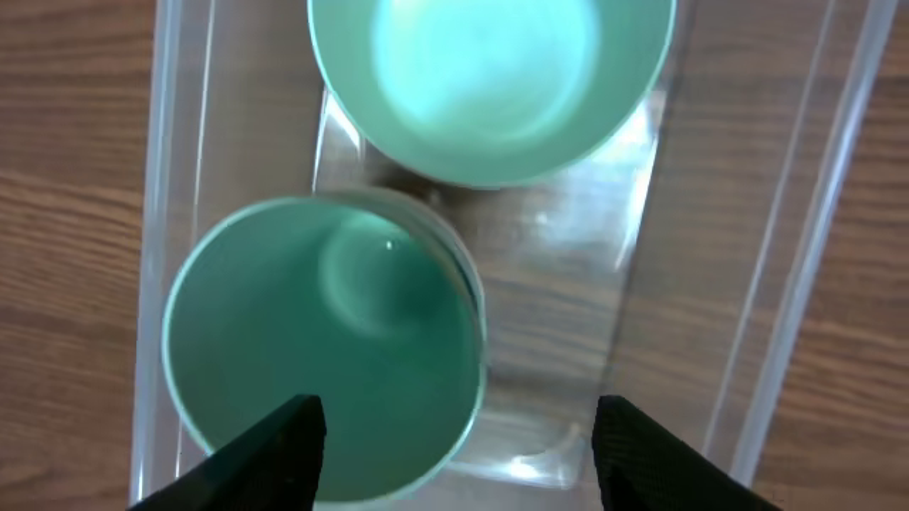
Teleop check — nudging the hand 9.7 centimetres forward, would it still be short of the green cup near (x=487, y=87)? Answer: Yes.
Operator check: the green cup near (x=487, y=87) left or right of TCP? Answer: Right.
What left-right shift would put the TCP in line with the container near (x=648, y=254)? Answer: Right 9.5 centimetres.
Is the container beyond where the jaws end up after a 7 centimetres advance along their pointing direction? Answer: Yes.
